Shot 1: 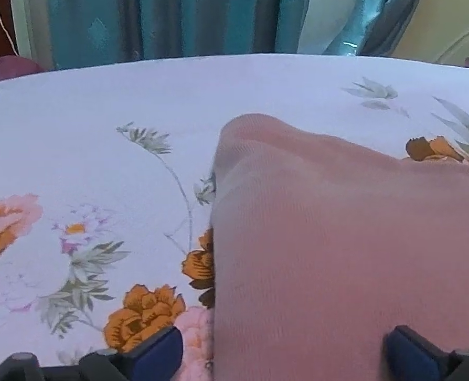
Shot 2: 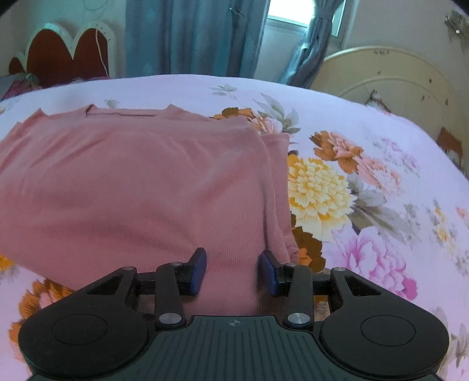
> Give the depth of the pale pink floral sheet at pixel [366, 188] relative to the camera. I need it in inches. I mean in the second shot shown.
About 10.0 inches
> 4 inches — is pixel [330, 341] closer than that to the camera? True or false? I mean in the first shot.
False
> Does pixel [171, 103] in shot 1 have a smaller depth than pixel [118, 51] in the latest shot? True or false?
True
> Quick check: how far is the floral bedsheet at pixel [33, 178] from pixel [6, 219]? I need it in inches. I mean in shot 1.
About 1.9 inches
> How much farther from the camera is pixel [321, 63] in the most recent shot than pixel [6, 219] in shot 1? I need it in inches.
30.7 inches
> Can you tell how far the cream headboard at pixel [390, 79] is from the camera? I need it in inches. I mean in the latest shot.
About 39.2 inches
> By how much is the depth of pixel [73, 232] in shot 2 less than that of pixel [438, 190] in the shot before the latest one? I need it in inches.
3.6 inches
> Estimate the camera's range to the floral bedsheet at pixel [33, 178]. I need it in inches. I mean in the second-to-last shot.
About 11.0 inches
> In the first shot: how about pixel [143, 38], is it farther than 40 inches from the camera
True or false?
True
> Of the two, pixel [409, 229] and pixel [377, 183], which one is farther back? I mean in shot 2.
Pixel [377, 183]
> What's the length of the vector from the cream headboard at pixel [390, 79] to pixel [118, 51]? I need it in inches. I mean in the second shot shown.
About 72.6 inches
